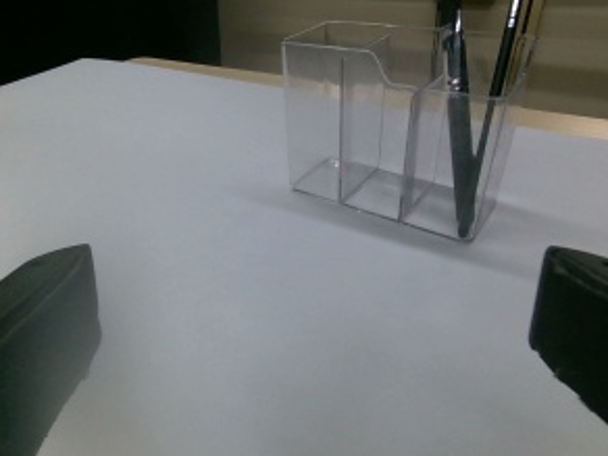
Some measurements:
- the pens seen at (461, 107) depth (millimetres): 223
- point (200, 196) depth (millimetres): 314
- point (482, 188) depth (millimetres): 242
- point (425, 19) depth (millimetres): 1391
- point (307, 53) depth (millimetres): 255
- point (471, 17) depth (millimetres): 1338
